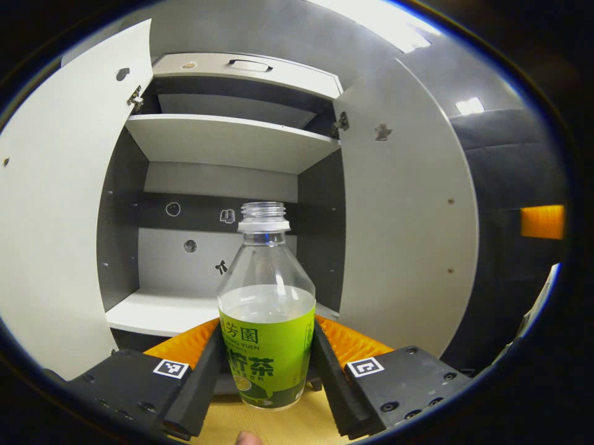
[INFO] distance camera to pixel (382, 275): 0.302 m
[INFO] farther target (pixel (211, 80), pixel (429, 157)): pixel (211, 80)
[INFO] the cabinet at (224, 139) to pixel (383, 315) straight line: 0.531 m
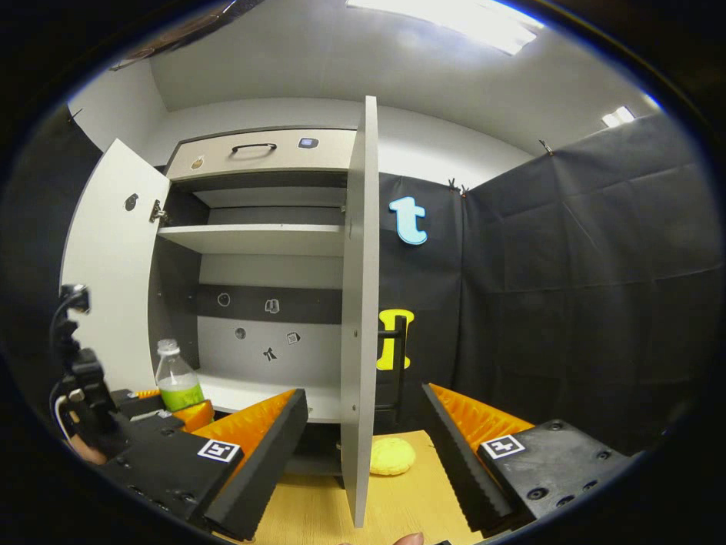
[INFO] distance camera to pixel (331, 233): 0.516 m
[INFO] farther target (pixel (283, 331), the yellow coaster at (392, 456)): pixel (283, 331)
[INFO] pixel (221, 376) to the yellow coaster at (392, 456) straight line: 0.585 m
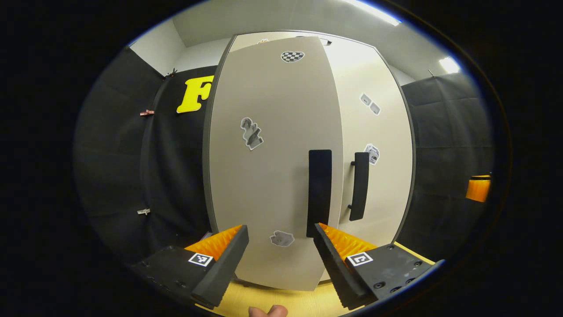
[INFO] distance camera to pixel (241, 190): 0.228 m
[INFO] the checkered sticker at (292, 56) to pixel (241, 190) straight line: 0.304 m
